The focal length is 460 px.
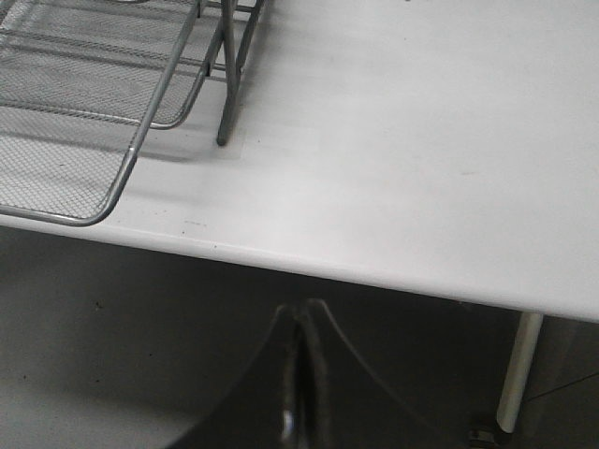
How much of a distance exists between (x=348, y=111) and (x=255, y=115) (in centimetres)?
9.8

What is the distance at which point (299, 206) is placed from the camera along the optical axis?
0.426 metres

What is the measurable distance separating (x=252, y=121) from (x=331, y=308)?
773 millimetres

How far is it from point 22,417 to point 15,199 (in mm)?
902

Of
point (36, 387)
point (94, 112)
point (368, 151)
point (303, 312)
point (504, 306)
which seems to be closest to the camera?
point (303, 312)

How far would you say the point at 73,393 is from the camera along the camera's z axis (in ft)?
3.641

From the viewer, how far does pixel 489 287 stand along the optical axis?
0.391 metres

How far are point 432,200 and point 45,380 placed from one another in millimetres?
1092

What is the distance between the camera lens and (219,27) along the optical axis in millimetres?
430

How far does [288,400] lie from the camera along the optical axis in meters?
0.072

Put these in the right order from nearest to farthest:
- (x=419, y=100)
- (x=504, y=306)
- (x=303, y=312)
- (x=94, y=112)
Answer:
(x=303, y=312) < (x=504, y=306) < (x=94, y=112) < (x=419, y=100)

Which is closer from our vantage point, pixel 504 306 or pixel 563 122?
pixel 504 306

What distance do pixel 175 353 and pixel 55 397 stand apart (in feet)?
0.947

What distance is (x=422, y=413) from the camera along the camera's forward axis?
1.081 m

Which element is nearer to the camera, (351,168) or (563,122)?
(351,168)

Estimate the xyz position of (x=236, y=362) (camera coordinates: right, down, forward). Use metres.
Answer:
(-0.149, 0.369, 1.146)

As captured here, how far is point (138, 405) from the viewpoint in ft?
3.596

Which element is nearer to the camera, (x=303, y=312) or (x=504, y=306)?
(x=303, y=312)

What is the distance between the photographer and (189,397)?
1105 millimetres

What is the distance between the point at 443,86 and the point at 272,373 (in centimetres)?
49.2

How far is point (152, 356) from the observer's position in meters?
1.153

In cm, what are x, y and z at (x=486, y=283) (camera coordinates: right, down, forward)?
(16.0, 5.9, 39.2)

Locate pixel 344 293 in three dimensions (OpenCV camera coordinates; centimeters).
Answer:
(11.0, 18.1, 104.8)
